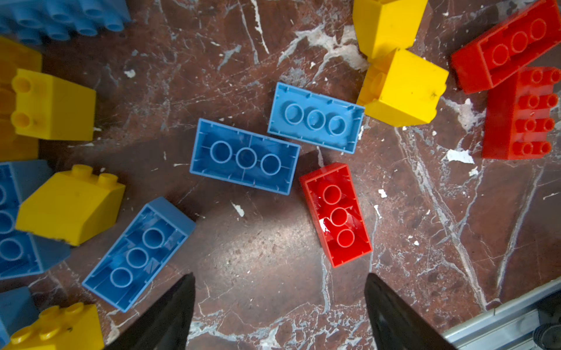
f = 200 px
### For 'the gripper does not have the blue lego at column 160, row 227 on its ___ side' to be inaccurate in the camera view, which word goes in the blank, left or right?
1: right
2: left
2

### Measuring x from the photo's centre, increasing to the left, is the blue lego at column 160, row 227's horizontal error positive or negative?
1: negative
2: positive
2

